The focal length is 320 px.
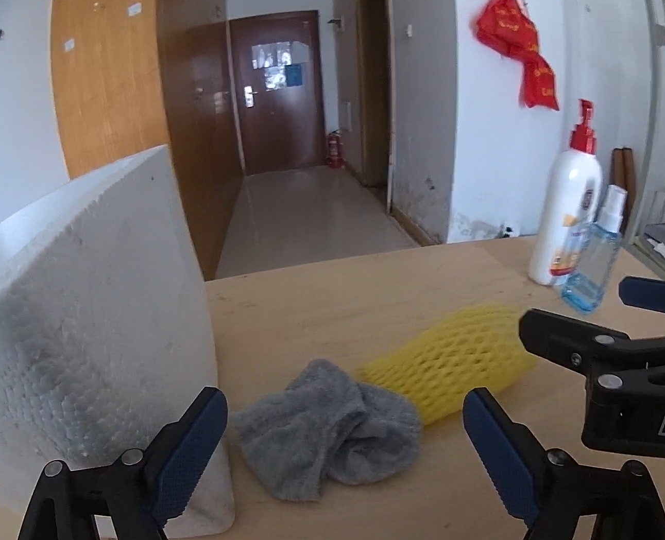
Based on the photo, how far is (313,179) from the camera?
3.249 meters

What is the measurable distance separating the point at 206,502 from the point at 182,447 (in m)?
0.061

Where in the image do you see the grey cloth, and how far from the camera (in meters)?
(326, 438), 0.148 meters

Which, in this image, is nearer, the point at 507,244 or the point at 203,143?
the point at 507,244

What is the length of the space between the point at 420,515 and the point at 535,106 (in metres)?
1.773

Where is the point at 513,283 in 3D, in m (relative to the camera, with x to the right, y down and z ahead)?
(0.185, 0.011, 0.287)

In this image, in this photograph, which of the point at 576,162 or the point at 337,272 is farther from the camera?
the point at 337,272

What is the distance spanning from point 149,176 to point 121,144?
1.411 meters

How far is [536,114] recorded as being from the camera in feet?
4.075

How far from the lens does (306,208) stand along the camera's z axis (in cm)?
253.7

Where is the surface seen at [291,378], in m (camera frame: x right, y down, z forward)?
(-0.029, 0.075, 0.210)

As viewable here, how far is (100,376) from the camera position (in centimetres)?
6.1

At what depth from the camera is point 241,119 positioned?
10.876 ft

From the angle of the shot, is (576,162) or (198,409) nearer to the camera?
(198,409)

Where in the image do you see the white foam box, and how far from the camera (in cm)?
(74, 334), 5.3 cm

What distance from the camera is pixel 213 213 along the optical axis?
192.1 centimetres

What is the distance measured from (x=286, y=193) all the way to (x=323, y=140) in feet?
3.736

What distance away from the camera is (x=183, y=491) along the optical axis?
63 mm

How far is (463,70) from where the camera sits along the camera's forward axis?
3.646 feet
